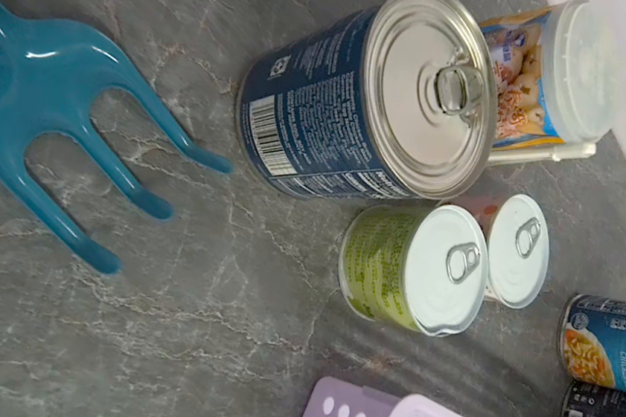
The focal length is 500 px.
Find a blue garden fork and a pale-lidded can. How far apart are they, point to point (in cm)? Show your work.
Blue garden fork: pixel (45, 64), depth ~ 20.6 cm
Pale-lidded can: pixel (412, 253), depth ~ 28.0 cm
Offset across the image ~ 17.4 cm
Depth offset = 28.0 - 20.6 = 7.4 cm
Total distance = sqrt(offset across the image**2 + depth offset**2) = sqrt(17.4**2 + 7.4**2) = 18.9 cm
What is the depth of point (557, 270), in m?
0.510
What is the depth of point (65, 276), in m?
0.221
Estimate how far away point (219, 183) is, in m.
0.268
